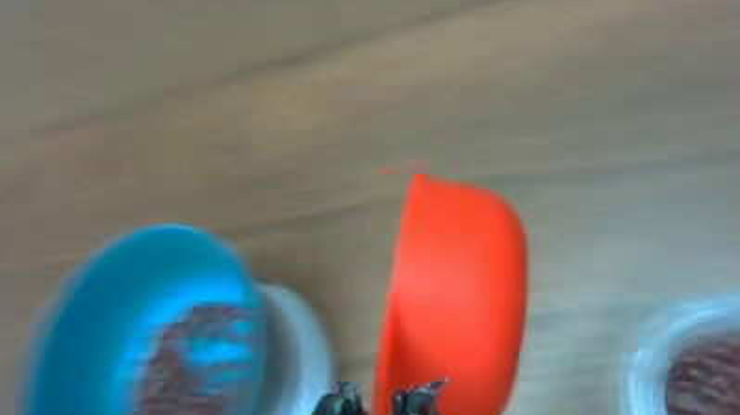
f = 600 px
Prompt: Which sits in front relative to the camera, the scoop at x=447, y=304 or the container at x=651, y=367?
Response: The nearer one is the scoop.

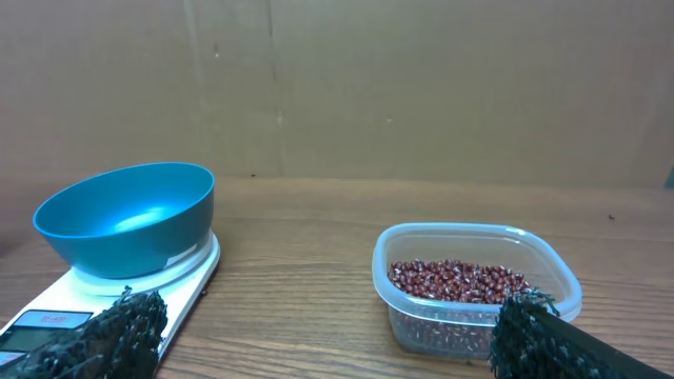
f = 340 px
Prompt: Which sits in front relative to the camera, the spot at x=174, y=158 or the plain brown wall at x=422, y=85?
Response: The nearer one is the plain brown wall at x=422, y=85.

